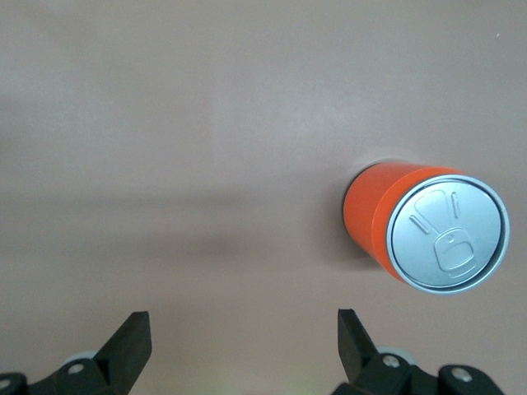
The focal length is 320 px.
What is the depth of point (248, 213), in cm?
62.4
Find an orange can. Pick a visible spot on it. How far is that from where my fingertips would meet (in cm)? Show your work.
Where the fingertips would meet: pixel (244, 314), depth ≈ 16.4 cm
Orange can: pixel (431, 222), depth ≈ 42.1 cm
Forward = object depth − fingertip depth = 42.1 − 16.4 = 25.7 cm
Right of the fingertips ≈ 23.1 cm
Down from the fingertips ≈ -2.8 cm
Distance = √(forward² + right² + down²) = √(25.7² + 23.1² + (-2.8)²) = 34.7 cm
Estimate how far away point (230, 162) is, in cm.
60.8
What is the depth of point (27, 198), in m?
0.618
